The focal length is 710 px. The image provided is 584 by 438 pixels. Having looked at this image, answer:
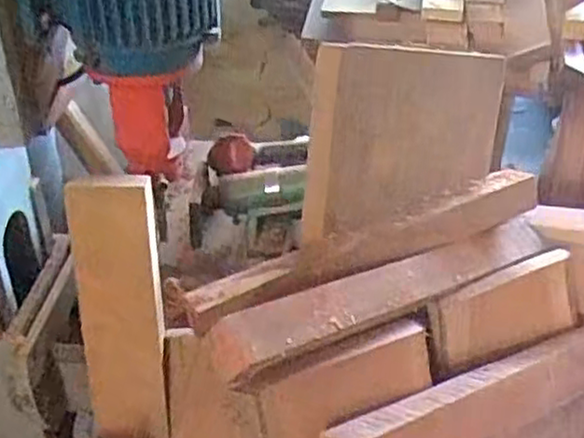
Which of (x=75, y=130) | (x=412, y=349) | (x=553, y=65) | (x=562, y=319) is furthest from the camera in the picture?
(x=75, y=130)

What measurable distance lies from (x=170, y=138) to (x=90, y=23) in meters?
0.169

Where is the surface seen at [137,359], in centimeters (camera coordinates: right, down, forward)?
(-17.1, 15.6, 78.6)

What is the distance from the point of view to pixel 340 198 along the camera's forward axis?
774 millimetres

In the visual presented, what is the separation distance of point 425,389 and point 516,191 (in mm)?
271

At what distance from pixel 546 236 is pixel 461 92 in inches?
7.79

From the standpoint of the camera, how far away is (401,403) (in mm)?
659

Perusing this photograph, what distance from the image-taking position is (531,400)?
2.323ft

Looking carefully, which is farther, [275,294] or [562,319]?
[562,319]

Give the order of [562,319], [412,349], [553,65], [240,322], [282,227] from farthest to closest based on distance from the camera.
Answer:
1. [553,65]
2. [282,227]
3. [562,319]
4. [412,349]
5. [240,322]

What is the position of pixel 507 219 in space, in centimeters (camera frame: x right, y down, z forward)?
(24.7, 0.1, 82.7)

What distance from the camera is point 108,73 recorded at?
2.397 feet

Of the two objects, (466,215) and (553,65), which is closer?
(466,215)

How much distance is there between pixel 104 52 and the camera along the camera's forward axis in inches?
28.00

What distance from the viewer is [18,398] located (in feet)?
2.967

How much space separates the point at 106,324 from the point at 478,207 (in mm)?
429

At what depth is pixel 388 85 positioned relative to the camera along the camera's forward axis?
0.782 m

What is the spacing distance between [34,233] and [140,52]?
367 mm

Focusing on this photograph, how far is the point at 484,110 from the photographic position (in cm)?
85.9

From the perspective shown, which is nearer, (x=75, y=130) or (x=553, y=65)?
(x=553, y=65)

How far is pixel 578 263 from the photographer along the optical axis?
2.775 ft

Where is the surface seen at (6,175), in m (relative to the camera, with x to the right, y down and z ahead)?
(-0.357, -0.054, 0.887)

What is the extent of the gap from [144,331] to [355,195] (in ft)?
0.906
